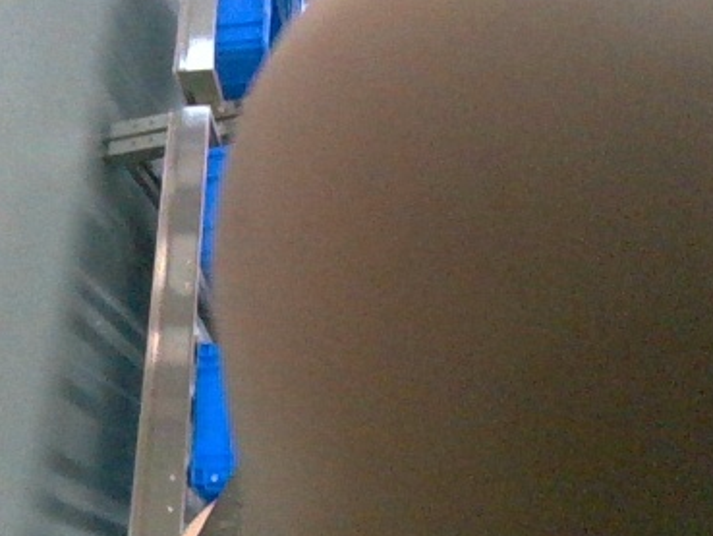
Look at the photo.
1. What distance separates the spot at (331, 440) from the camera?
0.066 m
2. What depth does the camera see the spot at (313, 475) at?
0.068 m
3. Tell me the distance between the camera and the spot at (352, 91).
0.063 m
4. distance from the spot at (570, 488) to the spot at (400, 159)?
0.028 m
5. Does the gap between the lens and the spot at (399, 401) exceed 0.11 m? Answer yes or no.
No
